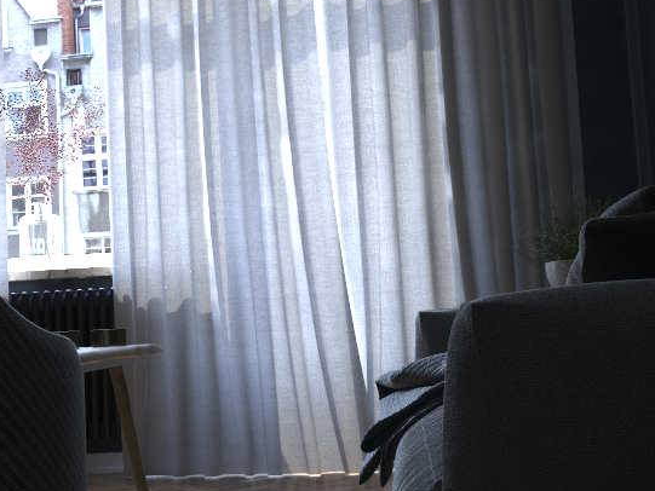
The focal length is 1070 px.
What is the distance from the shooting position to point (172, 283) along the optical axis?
13.6 ft

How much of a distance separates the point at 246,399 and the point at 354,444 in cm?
44

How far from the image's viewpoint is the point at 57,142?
4.65 meters

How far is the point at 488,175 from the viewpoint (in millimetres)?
4119

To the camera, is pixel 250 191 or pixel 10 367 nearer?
pixel 10 367

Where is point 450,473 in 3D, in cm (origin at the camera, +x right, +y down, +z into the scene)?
(11, 20, 94)

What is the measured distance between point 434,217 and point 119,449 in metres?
1.58

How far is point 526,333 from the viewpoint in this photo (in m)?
0.86

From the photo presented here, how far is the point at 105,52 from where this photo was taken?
4.26 metres

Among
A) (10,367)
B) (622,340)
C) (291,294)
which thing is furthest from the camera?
(291,294)

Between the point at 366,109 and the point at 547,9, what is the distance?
77cm

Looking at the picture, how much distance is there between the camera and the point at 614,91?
14.1 feet

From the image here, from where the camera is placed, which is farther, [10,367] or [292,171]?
[292,171]

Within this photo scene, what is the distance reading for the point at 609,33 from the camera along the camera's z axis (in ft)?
14.1

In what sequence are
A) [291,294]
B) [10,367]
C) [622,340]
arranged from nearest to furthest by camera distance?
[622,340], [10,367], [291,294]

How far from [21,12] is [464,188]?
7.05 feet

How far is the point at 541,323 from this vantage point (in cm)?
86

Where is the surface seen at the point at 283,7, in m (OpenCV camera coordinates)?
(-0.17, -0.93, 4.17)

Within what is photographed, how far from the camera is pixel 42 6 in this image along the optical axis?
4.69 m

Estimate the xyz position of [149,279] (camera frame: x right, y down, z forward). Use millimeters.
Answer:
(-701, 136, 4190)

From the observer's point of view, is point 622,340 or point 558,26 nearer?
point 622,340

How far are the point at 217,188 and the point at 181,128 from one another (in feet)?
0.98

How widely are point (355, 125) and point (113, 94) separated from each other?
38.5 inches
